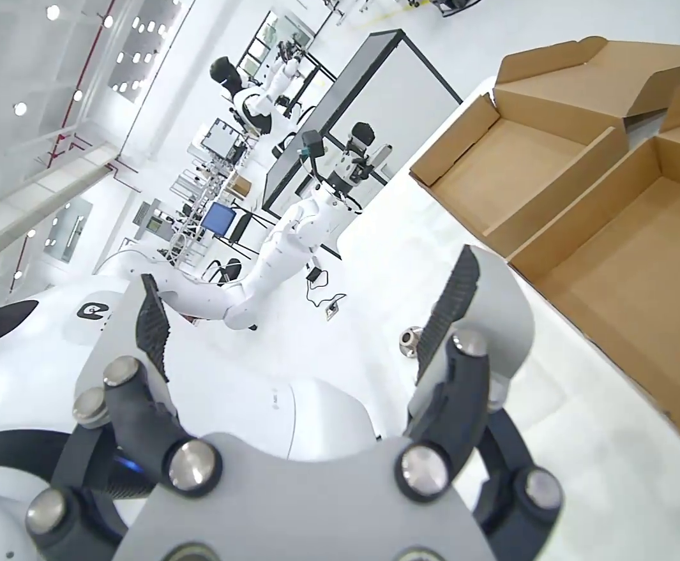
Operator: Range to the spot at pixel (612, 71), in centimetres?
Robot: 53.4 cm
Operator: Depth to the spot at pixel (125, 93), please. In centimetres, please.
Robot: 524.6 cm
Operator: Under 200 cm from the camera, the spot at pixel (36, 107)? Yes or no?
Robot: no
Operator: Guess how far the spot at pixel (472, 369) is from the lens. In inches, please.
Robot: 3.1 in
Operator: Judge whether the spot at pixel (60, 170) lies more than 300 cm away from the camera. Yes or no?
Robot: yes
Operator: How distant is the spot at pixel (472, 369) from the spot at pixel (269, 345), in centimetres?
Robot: 281.6 cm
